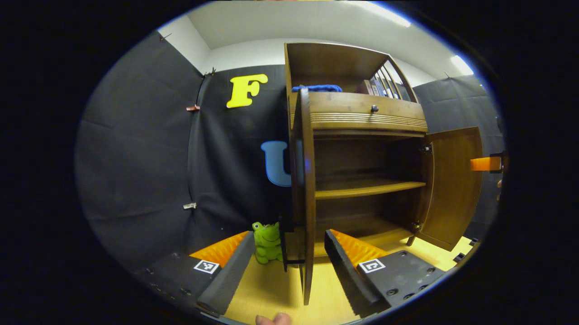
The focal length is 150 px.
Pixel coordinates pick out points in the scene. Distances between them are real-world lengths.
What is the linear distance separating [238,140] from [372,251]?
0.88 meters

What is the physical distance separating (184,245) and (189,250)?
0.194 ft

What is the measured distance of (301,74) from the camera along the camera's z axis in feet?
2.56

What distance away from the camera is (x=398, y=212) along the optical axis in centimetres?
59.0

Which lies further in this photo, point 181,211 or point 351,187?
point 181,211

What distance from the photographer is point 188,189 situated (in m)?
0.71

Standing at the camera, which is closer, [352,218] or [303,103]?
[303,103]

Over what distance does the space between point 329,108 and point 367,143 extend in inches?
17.96

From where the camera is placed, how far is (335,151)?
0.75 meters

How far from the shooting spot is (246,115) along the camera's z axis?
32.96 inches

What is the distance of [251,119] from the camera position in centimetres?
83.9

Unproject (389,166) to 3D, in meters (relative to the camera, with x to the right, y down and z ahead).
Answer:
(0.605, 0.011, 0.713)

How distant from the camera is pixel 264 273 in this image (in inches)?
16.58

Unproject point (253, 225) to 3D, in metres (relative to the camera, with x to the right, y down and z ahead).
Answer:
(-0.147, 0.291, 0.548)

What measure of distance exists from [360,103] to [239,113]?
2.343ft

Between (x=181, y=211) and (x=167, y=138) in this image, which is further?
(x=181, y=211)

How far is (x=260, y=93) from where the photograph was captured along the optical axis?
2.774 feet

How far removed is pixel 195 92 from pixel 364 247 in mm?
1188

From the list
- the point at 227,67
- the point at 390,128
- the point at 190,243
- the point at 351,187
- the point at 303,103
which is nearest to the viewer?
the point at 303,103

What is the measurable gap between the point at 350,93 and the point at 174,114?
2.910 ft

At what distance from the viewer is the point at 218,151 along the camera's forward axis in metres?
0.82

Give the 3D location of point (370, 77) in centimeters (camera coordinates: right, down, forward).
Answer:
(57.7, -70.1, 71.2)

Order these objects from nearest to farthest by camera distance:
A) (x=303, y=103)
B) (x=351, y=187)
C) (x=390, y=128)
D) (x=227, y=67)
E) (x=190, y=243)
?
1. (x=303, y=103)
2. (x=390, y=128)
3. (x=351, y=187)
4. (x=190, y=243)
5. (x=227, y=67)
